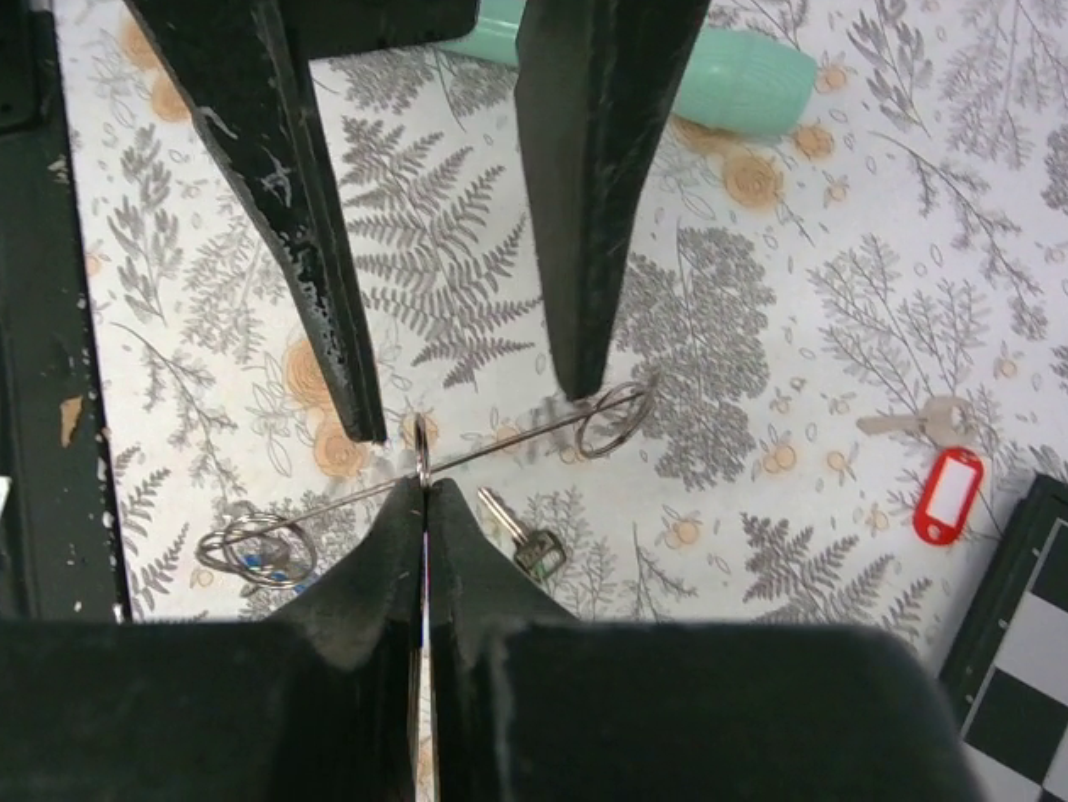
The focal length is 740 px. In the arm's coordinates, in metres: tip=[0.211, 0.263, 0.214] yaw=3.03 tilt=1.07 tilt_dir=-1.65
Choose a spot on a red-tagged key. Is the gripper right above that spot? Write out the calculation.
Red-tagged key: pixel (955, 480)
Where the gripper would land: (454, 524)
Gap right in the picture ≈ 0.237 m
Gap up in the picture ≈ 0.020 m
Picture right, in the arm's axes = (cos(yaw), sin(yaw)) = (cos(3.03), sin(3.03)) = (-0.994, 0.111)
Picture up, in the arm's axes = (-sin(yaw), cos(yaw)) = (-0.111, -0.994)
Move = gap right × picture right + gap up × picture up = 0.237 × (-0.994, 0.111) + 0.020 × (-0.111, -0.994) = (-0.238, 0.006) m
Target = tip + move = (0.211, 0.263) + (-0.238, 0.006) = (-0.027, 0.269) m
Distance to move = √((-0.238)² + 0.006²) = 0.238 m
Lined up (within 0.02 m)? 0.238 ≥ 0.02, so no
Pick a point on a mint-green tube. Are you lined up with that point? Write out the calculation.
Mint-green tube: pixel (745, 89)
Where the gripper would land: (454, 524)
Gap right in the picture ≈ 0.140 m
Gap up in the picture ≈ 0.201 m
Picture right, in the arm's axes = (cos(yaw), sin(yaw)) = (cos(3.03), sin(3.03)) = (-0.994, 0.111)
Picture up, in the arm's axes = (-sin(yaw), cos(yaw)) = (-0.111, -0.994)
Move = gap right × picture right + gap up × picture up = 0.140 × (-0.994, 0.111) + 0.201 × (-0.111, -0.994) = (-0.161, -0.184) m
Target = tip + move = (0.211, 0.263) + (-0.161, -0.184) = (0.050, 0.079) m
Distance to move = √((-0.161)² + (-0.184)²) = 0.244 m
Lined up (within 0.02 m)? 0.244 ≥ 0.02, so no
